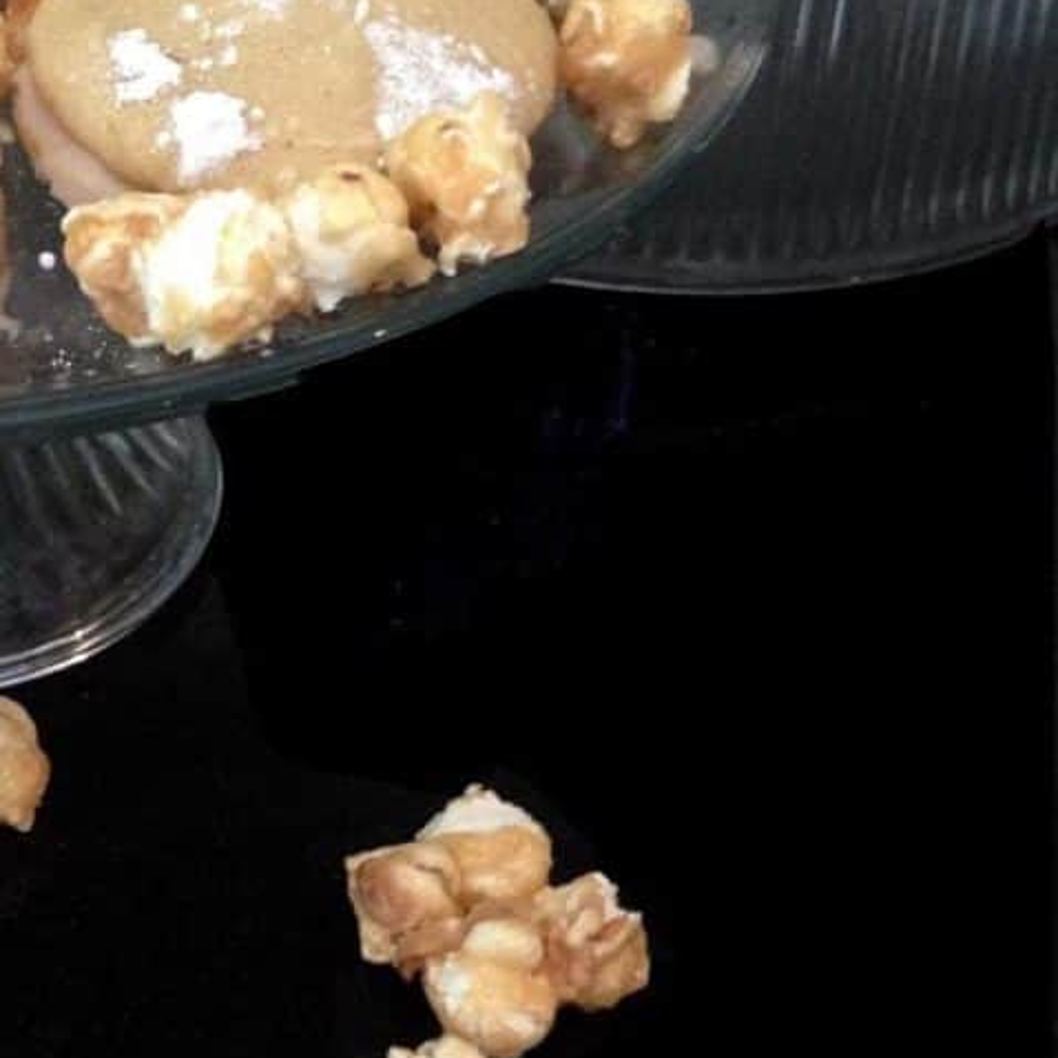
**How much distance separates the camera from the golden brown cookie @ column 264, row 49, in cm? Digits only.**
47.4

